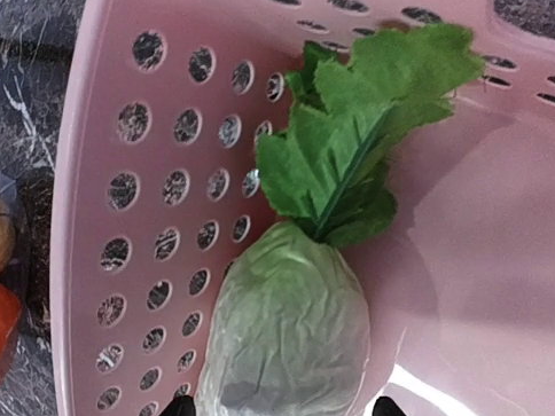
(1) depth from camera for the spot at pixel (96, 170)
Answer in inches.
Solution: 3 in
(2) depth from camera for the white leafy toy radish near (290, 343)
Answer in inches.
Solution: 4 in
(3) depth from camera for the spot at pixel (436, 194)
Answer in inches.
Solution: 4 in
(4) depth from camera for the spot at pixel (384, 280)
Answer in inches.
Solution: 5 in
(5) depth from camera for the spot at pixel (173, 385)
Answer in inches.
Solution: 5 in
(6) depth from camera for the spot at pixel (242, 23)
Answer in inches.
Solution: 3 in
